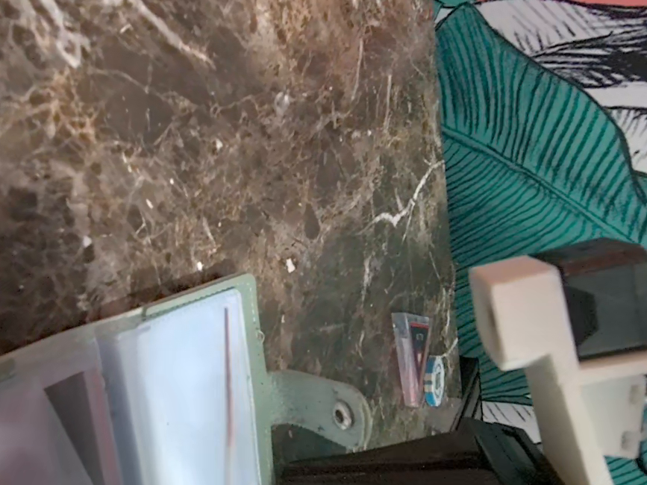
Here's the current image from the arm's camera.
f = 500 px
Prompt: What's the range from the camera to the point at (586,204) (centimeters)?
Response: 55.9 centimeters

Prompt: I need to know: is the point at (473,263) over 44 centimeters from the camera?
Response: yes

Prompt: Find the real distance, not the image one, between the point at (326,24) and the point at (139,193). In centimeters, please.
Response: 17.3 centimeters

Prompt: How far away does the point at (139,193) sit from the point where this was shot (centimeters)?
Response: 15.0 centimeters

